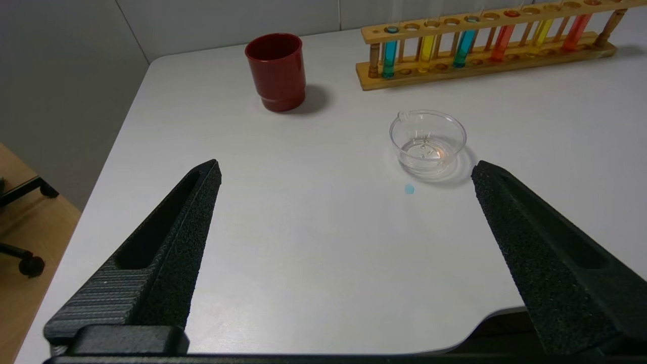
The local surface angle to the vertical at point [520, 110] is 90 deg.
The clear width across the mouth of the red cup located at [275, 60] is 75 mm.
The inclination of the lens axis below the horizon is 50 deg.
